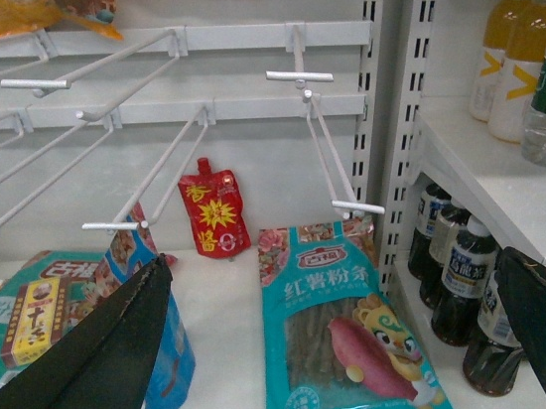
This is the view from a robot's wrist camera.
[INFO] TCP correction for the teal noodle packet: 2 inches to the right and 13 inches down
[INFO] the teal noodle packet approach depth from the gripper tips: 10 inches
